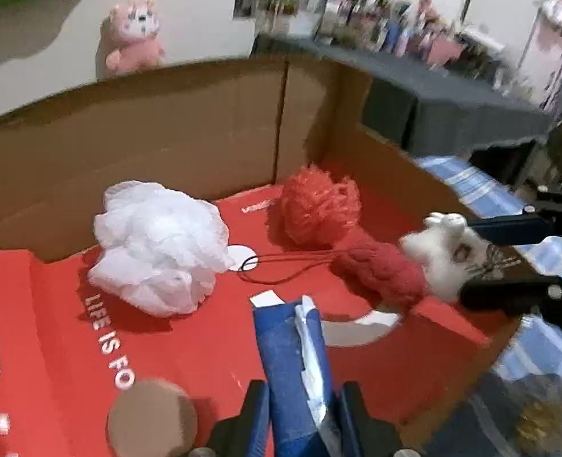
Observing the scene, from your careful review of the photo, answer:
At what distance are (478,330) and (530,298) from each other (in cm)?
14.1

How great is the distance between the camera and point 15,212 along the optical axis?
21.4 centimetres

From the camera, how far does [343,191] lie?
293mm

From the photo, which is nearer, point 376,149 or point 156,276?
point 156,276

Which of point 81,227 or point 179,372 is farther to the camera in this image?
point 81,227

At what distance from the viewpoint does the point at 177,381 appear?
196 mm

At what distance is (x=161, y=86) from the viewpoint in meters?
0.242

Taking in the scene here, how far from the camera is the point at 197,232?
0.218 metres

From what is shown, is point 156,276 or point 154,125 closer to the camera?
point 156,276

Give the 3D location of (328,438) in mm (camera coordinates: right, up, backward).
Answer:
(15, -67, -99)

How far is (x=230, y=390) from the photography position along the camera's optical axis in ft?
0.641

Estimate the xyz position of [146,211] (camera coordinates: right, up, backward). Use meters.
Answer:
(-0.084, 0.013, -0.211)

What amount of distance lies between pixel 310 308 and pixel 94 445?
15.1cm

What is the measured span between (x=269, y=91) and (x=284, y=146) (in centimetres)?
6.5

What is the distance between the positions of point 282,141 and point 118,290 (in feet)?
0.695

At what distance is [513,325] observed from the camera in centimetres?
22.2

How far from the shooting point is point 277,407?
0.107m

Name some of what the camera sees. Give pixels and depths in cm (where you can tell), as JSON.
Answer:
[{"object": "blue packet", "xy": [300, 398], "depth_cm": 10.7}, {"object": "cardboard box", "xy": [165, 128], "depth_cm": 26.4}, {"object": "red pompom", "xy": [317, 208], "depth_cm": 28.1}, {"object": "white mesh puff", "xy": [159, 249]}]
